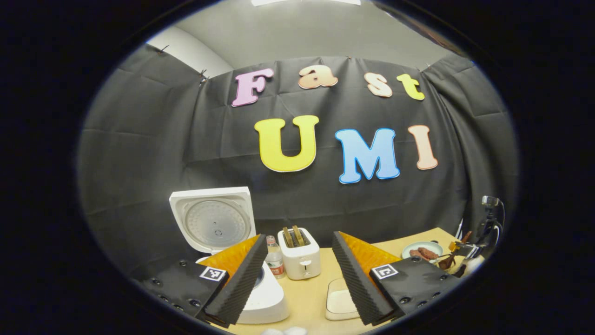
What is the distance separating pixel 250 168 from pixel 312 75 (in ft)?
2.651

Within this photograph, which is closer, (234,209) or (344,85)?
(234,209)

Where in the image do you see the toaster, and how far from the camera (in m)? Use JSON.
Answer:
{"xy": [300, 258], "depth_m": 0.425}

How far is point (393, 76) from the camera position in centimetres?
73.2

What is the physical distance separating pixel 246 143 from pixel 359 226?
0.855 meters

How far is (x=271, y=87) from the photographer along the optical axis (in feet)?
2.783

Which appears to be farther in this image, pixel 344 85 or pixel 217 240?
pixel 344 85

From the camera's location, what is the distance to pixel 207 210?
0.377m

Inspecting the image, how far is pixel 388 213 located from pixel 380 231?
13.4 centimetres

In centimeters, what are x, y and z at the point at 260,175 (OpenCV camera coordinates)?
(-21.1, 4.0, 80.7)

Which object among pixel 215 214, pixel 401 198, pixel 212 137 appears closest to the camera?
pixel 215 214

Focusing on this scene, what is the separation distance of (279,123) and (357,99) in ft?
1.672

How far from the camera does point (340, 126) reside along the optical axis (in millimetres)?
777

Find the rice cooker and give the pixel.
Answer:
[267, 302]

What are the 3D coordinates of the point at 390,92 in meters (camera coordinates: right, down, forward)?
(0.635, -0.591, 0.740)

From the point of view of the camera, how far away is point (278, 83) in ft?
2.782

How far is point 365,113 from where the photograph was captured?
0.760 metres

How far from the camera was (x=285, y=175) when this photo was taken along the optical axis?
0.800 metres

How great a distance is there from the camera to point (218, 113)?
33.48 inches
